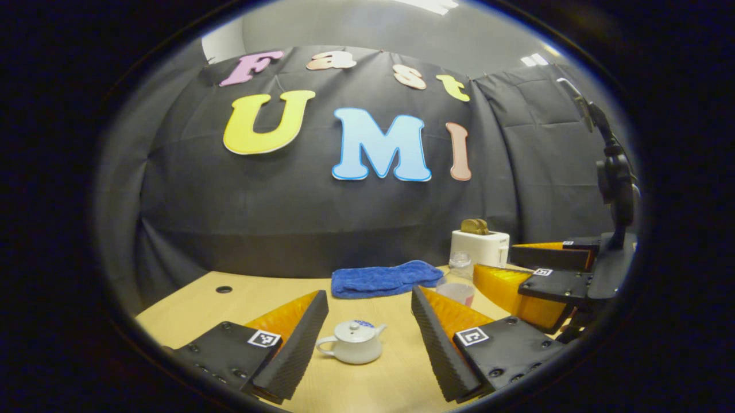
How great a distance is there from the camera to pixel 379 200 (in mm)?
639

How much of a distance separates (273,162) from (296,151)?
0.089 m

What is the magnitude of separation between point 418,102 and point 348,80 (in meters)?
0.345

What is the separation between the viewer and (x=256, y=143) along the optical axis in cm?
52.0

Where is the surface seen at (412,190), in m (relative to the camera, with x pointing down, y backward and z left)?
(-0.090, -0.668, -0.168)

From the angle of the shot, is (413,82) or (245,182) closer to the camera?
(245,182)

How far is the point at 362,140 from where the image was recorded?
62.3 cm

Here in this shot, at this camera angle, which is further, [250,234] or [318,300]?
[250,234]

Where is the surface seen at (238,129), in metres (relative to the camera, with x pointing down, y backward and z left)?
(-0.347, -0.497, 0.484)

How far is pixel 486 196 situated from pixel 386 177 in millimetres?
520

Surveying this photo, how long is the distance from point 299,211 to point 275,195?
0.343 feet

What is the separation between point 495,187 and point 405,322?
0.813 metres

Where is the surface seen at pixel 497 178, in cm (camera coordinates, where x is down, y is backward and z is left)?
(-18.9, -75.4, -66.7)

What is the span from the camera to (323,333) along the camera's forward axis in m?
0.290

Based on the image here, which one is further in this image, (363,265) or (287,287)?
(363,265)

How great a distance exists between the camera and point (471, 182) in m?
0.743

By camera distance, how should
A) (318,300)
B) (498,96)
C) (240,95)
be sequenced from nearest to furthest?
(318,300), (240,95), (498,96)

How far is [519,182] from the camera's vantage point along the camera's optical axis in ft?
2.277

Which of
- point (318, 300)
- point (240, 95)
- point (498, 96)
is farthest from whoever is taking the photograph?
point (498, 96)

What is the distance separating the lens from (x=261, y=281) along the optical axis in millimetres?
526

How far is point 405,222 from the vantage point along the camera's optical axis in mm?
664

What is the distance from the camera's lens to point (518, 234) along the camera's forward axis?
0.744 meters

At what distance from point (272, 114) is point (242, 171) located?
0.277 m
